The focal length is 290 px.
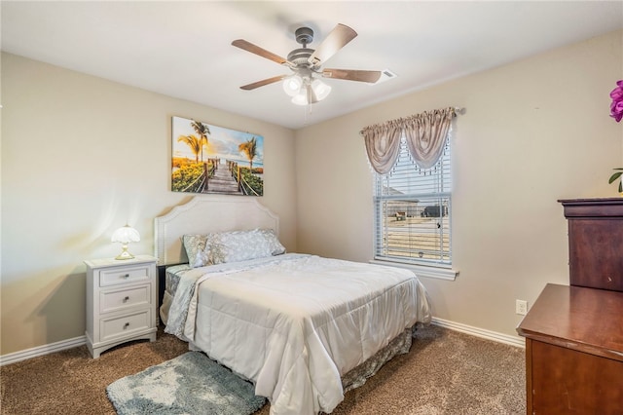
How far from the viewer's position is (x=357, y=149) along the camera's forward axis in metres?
3.72

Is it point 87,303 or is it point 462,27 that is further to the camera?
point 87,303

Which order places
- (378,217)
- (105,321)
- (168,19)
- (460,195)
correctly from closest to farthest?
(168,19) → (105,321) → (460,195) → (378,217)

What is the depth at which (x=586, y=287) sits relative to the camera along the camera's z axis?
1536mm

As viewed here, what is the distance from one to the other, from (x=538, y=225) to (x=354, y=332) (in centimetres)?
185

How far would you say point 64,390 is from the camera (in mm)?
1964

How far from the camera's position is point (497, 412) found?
172 cm

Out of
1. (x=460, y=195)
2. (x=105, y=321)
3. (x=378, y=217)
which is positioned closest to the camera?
(x=105, y=321)

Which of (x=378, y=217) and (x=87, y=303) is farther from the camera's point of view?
(x=378, y=217)

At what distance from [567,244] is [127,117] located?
4.14 metres

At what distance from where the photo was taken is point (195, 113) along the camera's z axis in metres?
3.46

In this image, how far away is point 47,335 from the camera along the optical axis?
251 cm

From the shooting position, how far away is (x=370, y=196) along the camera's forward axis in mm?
3590

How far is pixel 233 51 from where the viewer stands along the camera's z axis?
236cm

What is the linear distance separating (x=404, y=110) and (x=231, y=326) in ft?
9.20

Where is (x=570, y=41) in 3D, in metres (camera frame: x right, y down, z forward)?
(2.01, -1.29, 2.26)

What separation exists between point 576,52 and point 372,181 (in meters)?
2.06

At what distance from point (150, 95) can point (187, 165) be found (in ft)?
2.63

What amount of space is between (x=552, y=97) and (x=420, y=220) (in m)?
1.55

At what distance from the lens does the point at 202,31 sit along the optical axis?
210cm

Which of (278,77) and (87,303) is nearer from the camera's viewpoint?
(278,77)

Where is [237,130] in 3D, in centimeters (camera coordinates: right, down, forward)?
(-98, -102, 383)

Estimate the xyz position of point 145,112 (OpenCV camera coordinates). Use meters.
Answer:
(-1.76, -1.01, 3.09)
